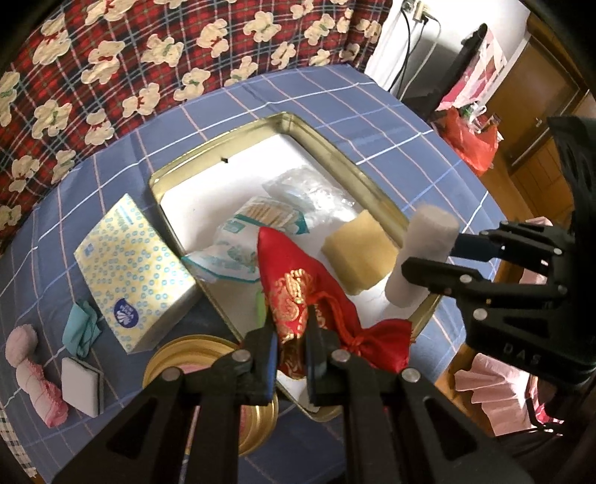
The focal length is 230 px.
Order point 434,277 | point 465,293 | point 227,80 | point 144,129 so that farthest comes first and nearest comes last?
point 227,80 → point 144,129 → point 434,277 → point 465,293

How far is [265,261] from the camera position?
0.110 m

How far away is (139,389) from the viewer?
0.167 m

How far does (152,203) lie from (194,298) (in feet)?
0.473

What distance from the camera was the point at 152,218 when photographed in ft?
0.758

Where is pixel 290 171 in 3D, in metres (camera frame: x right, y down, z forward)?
(-0.001, -0.099, 0.259)

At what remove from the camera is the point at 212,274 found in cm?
16.2

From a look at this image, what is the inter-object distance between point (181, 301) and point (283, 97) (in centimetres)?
37.5

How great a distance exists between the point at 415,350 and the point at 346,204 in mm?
192

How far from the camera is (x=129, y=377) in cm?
17.0

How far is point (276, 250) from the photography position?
4.40 inches

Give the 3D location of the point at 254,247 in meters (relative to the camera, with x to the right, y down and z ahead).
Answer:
(-0.028, -0.005, 0.173)

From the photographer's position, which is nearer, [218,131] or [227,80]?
[218,131]

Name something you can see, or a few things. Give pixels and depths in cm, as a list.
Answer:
- cotton swab packet [268,218]: 19.7 cm
- red embroidered pouch [298,294]: 10.0 cm
- blue-checked bench [391,123]: 35.5 cm

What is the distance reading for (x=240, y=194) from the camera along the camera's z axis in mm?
247

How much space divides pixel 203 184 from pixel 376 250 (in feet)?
0.664

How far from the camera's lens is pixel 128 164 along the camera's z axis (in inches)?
10.10

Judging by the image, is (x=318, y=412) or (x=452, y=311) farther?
(x=452, y=311)
